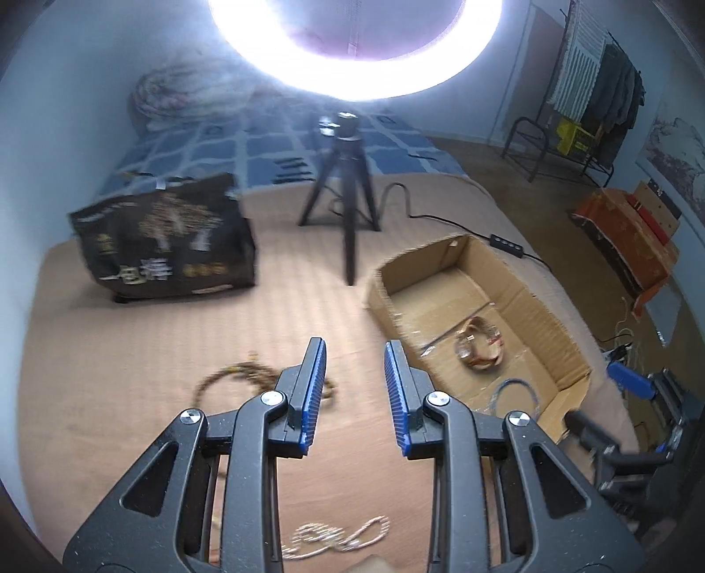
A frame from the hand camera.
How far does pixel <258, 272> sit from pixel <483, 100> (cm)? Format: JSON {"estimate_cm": 194.3}
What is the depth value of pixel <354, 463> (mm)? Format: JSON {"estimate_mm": 206}
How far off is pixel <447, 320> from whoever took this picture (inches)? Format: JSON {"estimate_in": 12.1}
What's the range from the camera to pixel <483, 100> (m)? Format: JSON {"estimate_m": 1.436}
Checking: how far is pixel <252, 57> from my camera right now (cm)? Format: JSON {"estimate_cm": 16.6}
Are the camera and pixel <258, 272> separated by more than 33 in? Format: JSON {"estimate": false}
